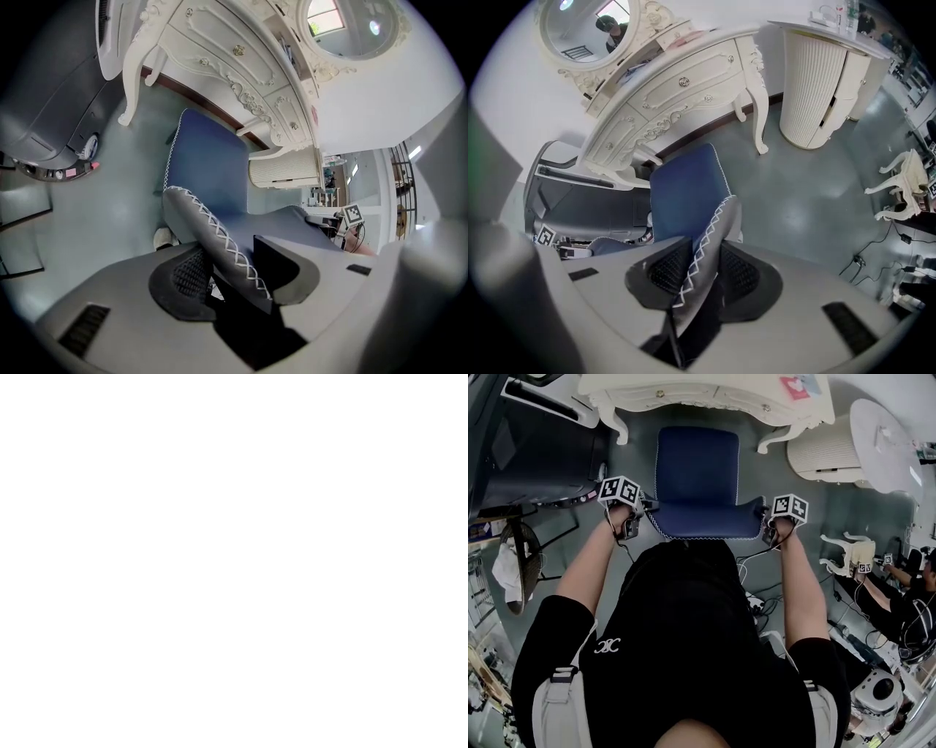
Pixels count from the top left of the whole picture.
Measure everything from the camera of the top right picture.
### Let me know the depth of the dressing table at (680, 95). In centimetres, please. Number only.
32

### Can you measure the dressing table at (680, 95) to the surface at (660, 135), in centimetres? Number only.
20

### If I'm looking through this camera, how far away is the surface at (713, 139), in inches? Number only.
39

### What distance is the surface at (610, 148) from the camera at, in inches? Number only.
16

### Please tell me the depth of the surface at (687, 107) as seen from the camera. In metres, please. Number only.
0.37

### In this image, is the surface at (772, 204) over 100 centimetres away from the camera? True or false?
false

